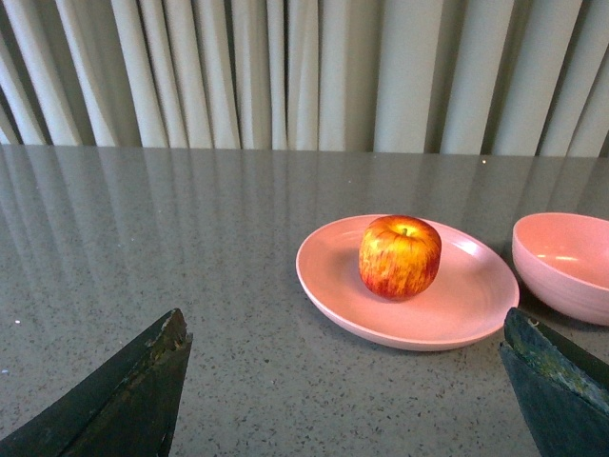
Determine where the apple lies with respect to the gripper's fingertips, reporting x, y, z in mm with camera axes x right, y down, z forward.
67, -4, 198
